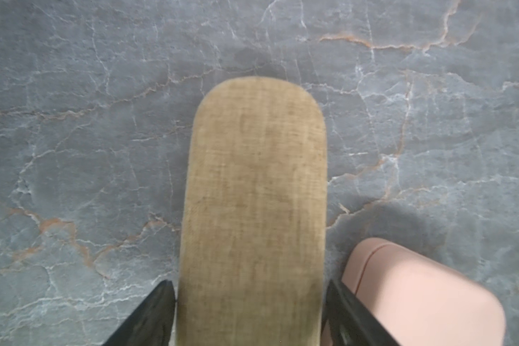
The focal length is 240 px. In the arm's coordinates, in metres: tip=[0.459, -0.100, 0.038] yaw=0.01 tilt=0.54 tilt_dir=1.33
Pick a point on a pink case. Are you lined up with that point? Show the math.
Pink case: pixel (439, 313)
Spot straight below the gripper: (252, 288)
Offset right in the image: about 0.085 m
Offset up in the image: about -0.017 m
Image right, in the arm's axes = (cos(yaw), sin(yaw)) = (cos(0.01), sin(0.01)) = (1.000, 0.010)
Image up, in the arm's axes = (-sin(yaw), cos(yaw)) = (-0.010, 1.000)
Move = offset right * image right + offset up * image up = 0.085 * (1.000, 0.010) + (-0.017) * (-0.010, 1.000) = (0.085, -0.016) m
Target = tip + move = (0.459, -0.100) + (0.085, -0.016) = (0.544, -0.116) m
Length of the move = sqrt(0.085^2 + (-0.016)^2) = 0.086 m
Lined up (within 0.02 m)? 0.086 >= 0.02, so no
